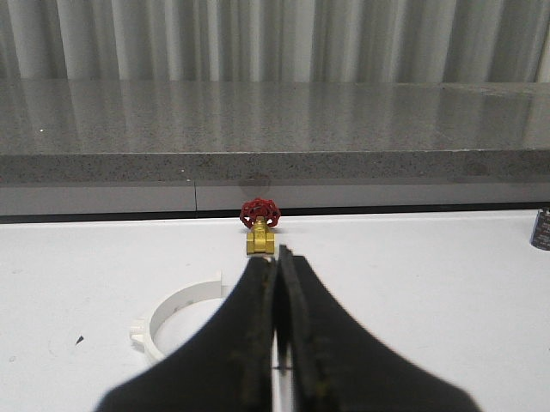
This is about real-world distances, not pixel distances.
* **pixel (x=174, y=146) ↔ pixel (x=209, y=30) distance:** 52.4 centimetres
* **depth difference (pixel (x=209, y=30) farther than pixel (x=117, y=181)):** 43.8 centimetres
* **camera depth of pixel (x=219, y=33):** 98.4 centimetres
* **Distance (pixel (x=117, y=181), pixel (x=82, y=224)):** 7.8 centimetres
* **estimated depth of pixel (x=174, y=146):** 56.5 centimetres
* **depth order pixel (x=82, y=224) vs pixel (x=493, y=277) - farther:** pixel (x=82, y=224)
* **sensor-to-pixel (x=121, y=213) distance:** 58.3 centimetres
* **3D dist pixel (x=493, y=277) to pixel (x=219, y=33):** 78.7 centimetres
